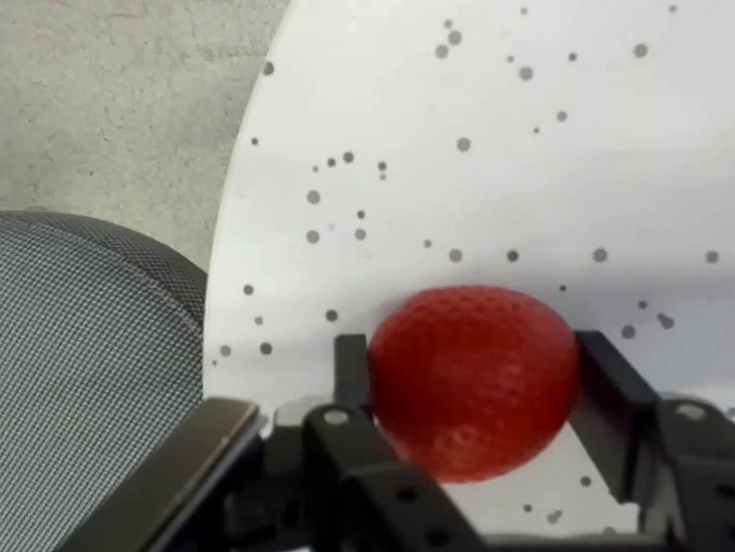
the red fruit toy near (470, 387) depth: 5.6 in
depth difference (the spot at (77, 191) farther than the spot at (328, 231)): 23.8 in
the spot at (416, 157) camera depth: 6.5 in
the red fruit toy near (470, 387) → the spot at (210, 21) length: 26.0 in
